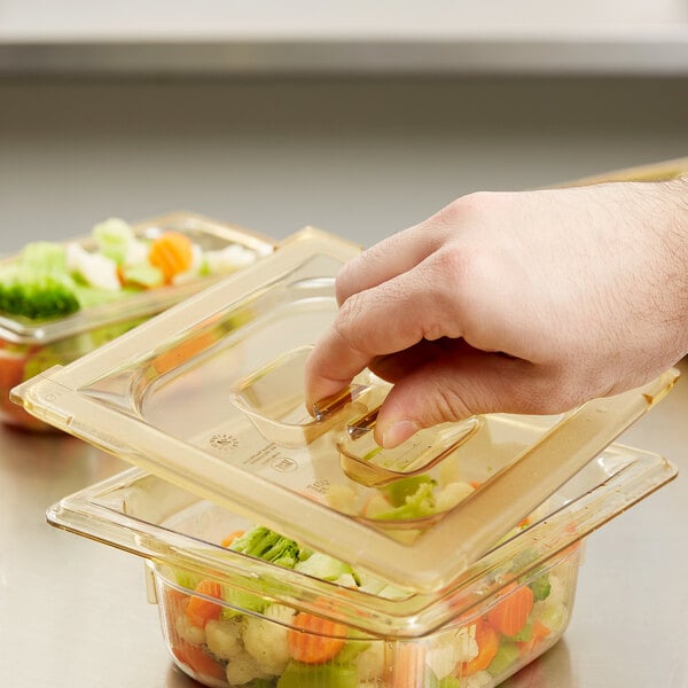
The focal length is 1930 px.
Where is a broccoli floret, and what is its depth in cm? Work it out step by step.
Location: (267, 546)
Opposite edges: (236, 538), (297, 555)
Apparent size = √((297 − 236)² + (555 − 538)²) = 63 px
True size ≈ 2.4 cm
Distance from the camera = focal length × true size / apparent size = 1930 × 2.4 / 63 = 73.5 cm
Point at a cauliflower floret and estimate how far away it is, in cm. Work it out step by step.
Location: (268, 639)
Opposite edges: (266, 672), (272, 604)
Apparent size = √((272 − 266)² + (672 − 604)²) = 68 px
True size ≈ 2.5 cm
Distance from the camera = focal length × true size / apparent size = 1930 × 2.5 / 68 = 71.0 cm
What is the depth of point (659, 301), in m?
0.714
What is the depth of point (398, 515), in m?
0.701
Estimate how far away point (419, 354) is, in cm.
75.5
